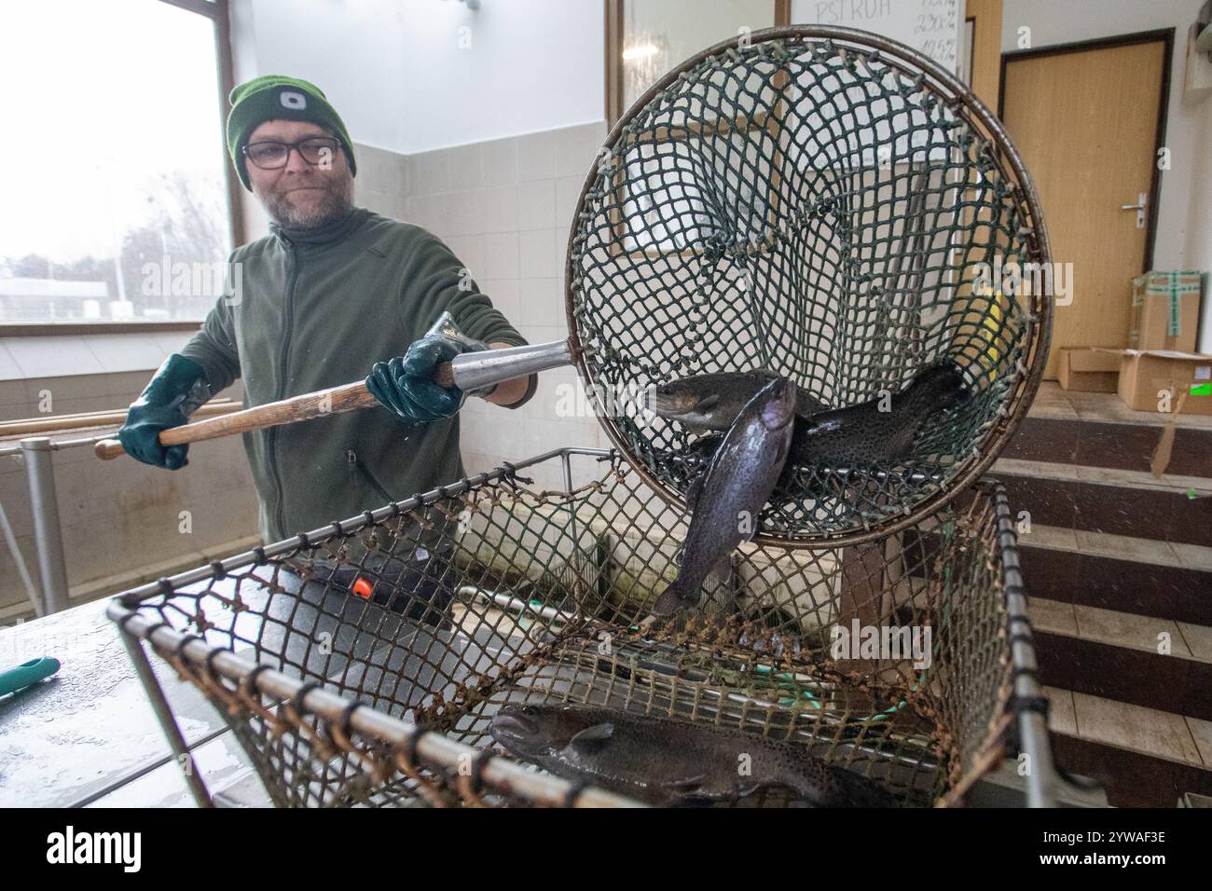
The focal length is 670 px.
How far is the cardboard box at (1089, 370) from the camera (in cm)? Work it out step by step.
Edge pixels: (1057, 370), (1119, 370)
Actual span ≈ 28.1 cm
Span in pixels = 1119 − 1057 = 62 px
Distance = focal length × actual span ÷ span in pixels = 670 × 28.1 ÷ 62 = 303.7 cm
